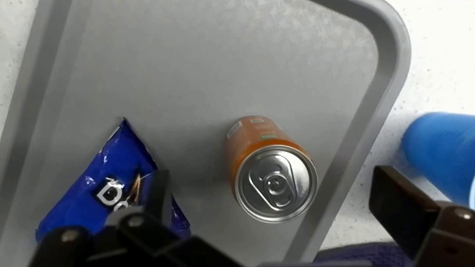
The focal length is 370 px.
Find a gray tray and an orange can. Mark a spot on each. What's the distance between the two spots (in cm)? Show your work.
Gray tray: at (175, 44), depth ~ 32.2 cm
Orange can: at (273, 176), depth ~ 23.9 cm
Gap in the image plane ~ 12.6 cm
Depth gap = 32.2 - 23.9 = 8.3 cm
Straight-line distance = sqrt(gap in the image plane**2 + depth gap**2) = sqrt(12.6**2 + 8.3**2) = 15.1 cm
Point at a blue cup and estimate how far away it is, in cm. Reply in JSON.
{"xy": [464, 149], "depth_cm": 25.0}
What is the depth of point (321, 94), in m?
0.331
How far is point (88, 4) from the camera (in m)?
0.315
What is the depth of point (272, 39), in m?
0.320
